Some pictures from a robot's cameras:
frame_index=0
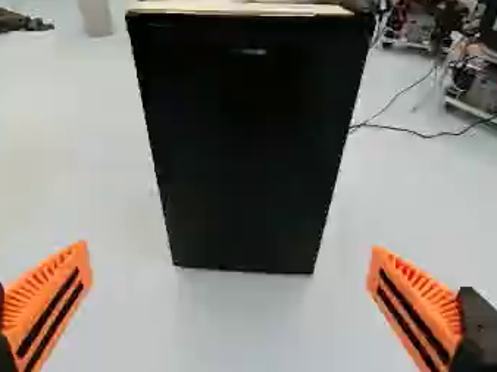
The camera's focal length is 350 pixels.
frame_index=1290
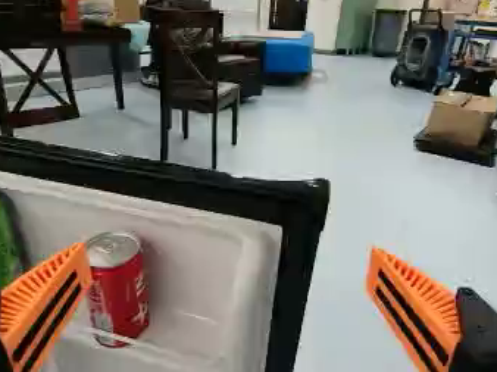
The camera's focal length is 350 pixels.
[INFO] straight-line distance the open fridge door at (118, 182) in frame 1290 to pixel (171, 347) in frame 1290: 0.19 m
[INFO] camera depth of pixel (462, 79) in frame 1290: 4.23 m
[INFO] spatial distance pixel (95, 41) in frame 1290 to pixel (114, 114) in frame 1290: 1.02 m
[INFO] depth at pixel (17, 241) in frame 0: 1.20 m
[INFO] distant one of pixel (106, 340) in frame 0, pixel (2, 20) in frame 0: Pixel (2, 20) in frame 0
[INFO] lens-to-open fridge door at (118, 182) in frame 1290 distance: 0.33 m
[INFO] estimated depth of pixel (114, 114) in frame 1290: 3.05 m
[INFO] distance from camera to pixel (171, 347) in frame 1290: 0.38 m
